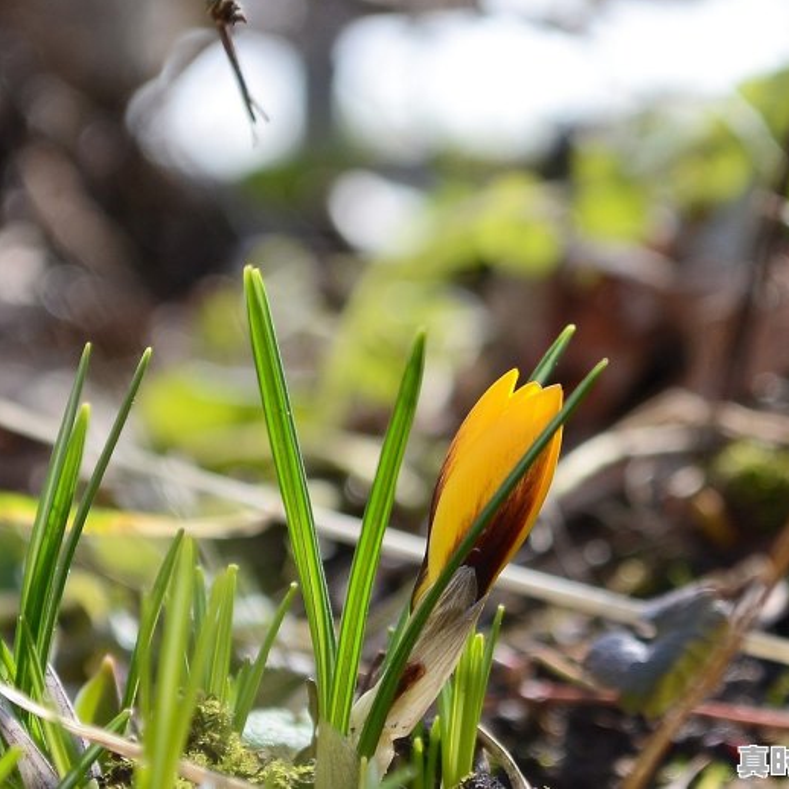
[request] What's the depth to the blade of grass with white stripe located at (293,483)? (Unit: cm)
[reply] Approximately 33.3 centimetres.
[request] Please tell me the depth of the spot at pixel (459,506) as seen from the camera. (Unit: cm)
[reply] Approximately 32.1 centimetres.
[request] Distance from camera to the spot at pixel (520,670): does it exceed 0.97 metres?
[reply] No.
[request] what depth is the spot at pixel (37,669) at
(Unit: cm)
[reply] Approximately 33.2 centimetres.
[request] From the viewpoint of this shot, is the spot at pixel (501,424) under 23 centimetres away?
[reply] No.
